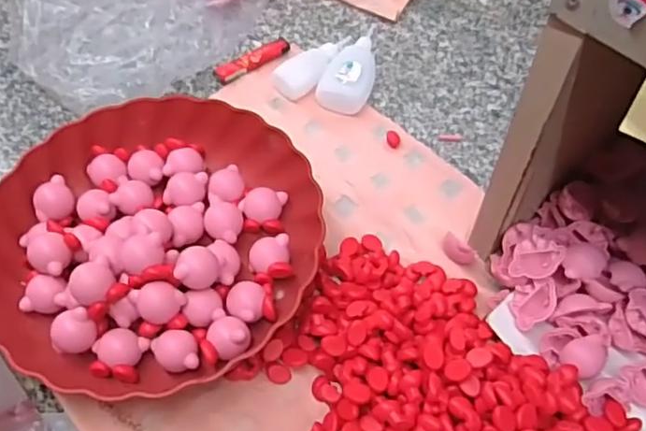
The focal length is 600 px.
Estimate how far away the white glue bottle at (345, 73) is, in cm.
54.6
